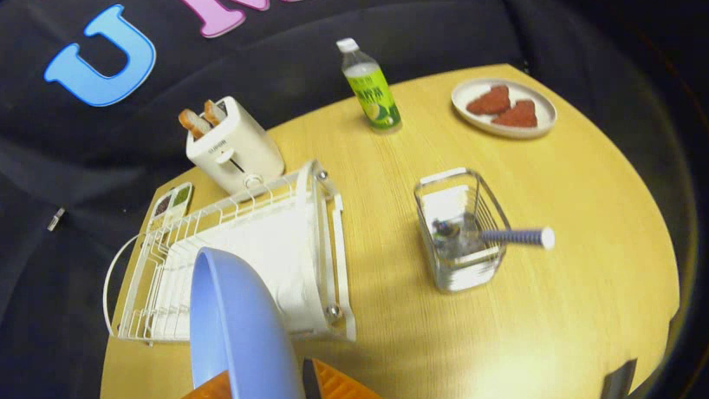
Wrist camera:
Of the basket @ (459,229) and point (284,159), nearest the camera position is the basket @ (459,229).
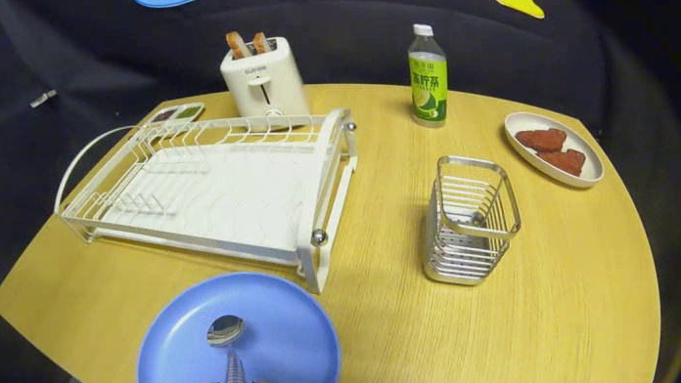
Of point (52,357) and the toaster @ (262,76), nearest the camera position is point (52,357).
